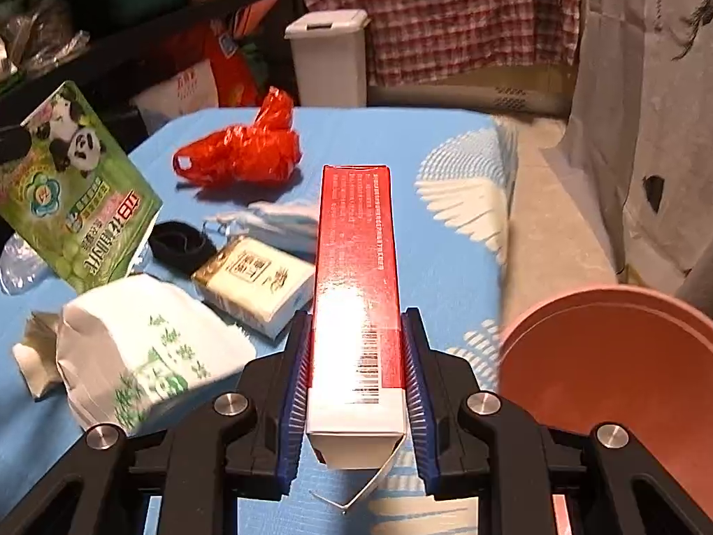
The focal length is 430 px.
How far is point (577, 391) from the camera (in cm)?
36.9
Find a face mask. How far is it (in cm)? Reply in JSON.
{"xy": [287, 226], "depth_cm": 32.6}
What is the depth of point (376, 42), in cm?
118.3
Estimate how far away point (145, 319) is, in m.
0.218
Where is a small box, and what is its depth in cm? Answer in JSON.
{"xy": [357, 388], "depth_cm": 10.4}
